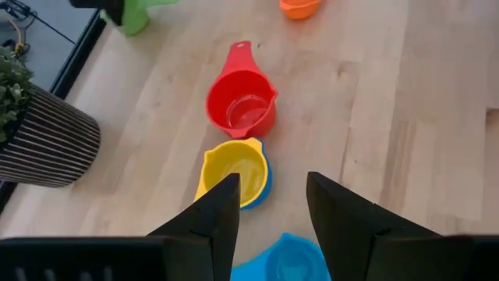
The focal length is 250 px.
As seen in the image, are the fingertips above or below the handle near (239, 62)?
below
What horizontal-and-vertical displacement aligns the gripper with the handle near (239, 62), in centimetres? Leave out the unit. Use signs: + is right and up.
[-2.7, +4.2]
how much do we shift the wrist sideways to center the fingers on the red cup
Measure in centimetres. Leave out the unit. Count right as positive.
-2.4
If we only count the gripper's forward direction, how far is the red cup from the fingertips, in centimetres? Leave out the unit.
24.5
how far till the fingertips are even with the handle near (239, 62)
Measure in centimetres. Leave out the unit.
25.1
